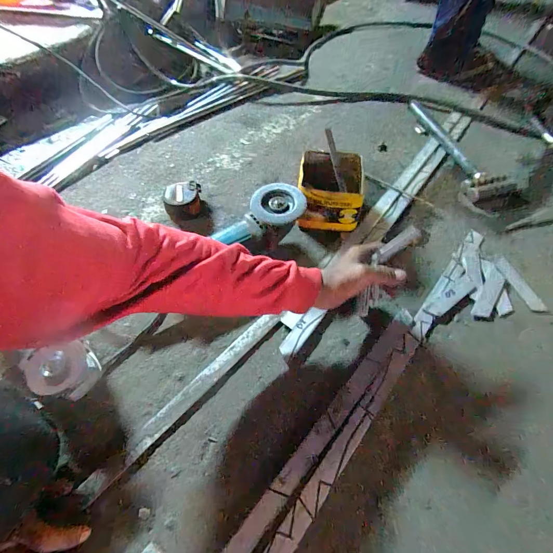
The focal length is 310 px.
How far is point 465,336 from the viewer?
0.47m

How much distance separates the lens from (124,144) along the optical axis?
0.80 meters

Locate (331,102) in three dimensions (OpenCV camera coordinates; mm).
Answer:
(144, -459, 814)

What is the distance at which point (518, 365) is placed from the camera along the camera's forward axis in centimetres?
43.5

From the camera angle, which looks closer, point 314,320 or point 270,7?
point 314,320

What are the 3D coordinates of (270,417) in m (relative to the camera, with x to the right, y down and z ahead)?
(-0.008, 0.189, 0.416)

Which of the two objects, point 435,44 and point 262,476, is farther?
point 435,44

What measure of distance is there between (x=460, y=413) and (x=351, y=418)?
0.14 m

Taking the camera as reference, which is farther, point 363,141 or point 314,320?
point 363,141

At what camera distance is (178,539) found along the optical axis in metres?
0.34

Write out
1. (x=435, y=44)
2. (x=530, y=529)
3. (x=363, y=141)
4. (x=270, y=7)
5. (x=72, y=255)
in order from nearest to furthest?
(x=72, y=255) < (x=530, y=529) < (x=363, y=141) < (x=435, y=44) < (x=270, y=7)

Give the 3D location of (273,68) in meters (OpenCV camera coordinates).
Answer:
(-0.009, -0.579, 0.863)

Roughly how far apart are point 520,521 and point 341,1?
67.45 inches

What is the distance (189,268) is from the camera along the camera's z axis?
1.115ft

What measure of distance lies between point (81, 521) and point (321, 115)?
2.880ft

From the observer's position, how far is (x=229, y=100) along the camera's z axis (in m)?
0.87

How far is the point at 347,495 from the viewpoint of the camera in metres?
0.36

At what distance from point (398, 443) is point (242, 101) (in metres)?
0.89

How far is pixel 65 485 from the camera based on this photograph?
358 mm

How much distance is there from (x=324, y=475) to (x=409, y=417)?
0.436 feet

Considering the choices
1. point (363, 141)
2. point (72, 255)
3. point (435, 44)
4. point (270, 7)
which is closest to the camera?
point (72, 255)

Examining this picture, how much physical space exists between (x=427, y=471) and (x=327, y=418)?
0.420 ft

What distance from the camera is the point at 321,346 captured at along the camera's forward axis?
466mm
